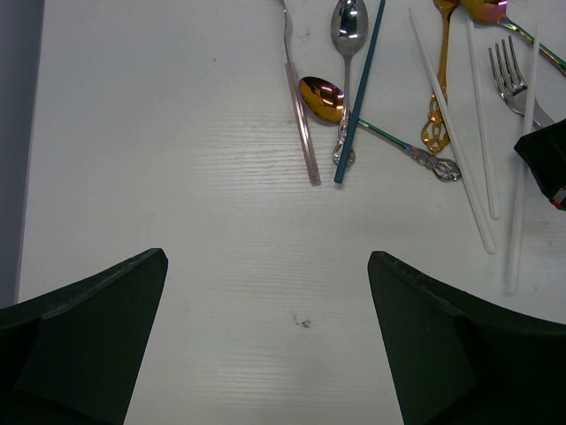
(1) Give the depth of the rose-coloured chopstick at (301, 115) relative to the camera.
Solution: 31.9 centimetres.
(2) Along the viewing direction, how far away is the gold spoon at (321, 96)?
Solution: 30.6 centimetres.
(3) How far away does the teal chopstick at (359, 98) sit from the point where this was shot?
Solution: 31.4 centimetres.
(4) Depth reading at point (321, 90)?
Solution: 30.6 centimetres.
